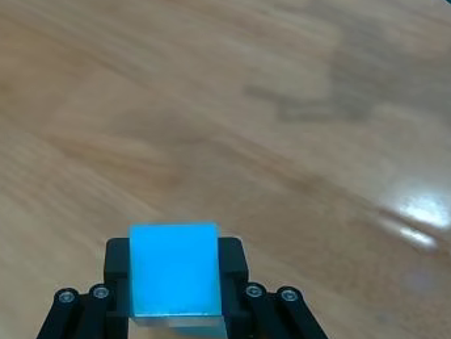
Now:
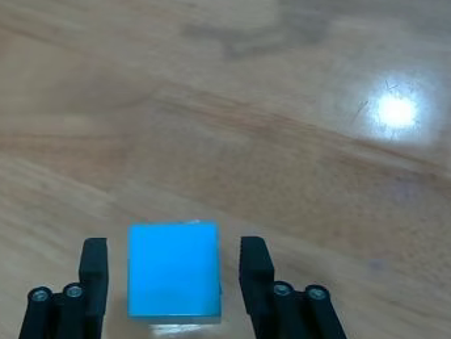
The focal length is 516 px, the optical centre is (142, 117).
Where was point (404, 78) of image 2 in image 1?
[432, 165]
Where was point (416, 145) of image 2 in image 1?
[434, 223]
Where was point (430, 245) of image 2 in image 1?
[435, 311]
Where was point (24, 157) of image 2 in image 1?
[90, 166]
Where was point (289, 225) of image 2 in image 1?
[311, 269]
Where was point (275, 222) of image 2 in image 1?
[299, 264]
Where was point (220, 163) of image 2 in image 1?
[259, 205]
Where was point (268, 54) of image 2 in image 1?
[314, 122]
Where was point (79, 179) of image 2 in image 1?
[134, 194]
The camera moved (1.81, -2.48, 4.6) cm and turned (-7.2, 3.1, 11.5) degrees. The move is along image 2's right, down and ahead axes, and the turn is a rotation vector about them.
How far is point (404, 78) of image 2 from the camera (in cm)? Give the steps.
In image 1: (432, 165)
Lens distortion: small
Without the rotation = (432, 165) rotated by (7.2, -3.1, -11.5) degrees = (395, 45)
Disparity in y = 45 − 78 = -33 px
Pixels from centre = 45 − 117 = -72 px
Depth = (focal length × move down − pixels from centre × move ahead) ÷ disparity = (516 × (-2.48) − (-72) × 4.6) ÷ (-33) = (-1279.68 − (-331.2)) ÷ (-33) = -948.48 ÷ (-33) = 28.7 cm
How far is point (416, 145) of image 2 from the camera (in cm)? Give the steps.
In image 1: (434, 223)
Lens distortion: small
Without the rotation = (434, 223) rotated by (7.2, -3.1, -11.5) degrees = (404, 100)
Disparity in y = 100 − 145 = -45 px
Pixels from centre = 100 − 117 = -17 px
Depth = (focal length × move down − pixels from centre × move ahead) ÷ disparity = (516 × (-2.48) − (-17) × 4.6) ÷ (-45) = (-1279.68 − (-78.2)) ÷ (-45) = -1201.48 ÷ (-45) = 26.7 cm
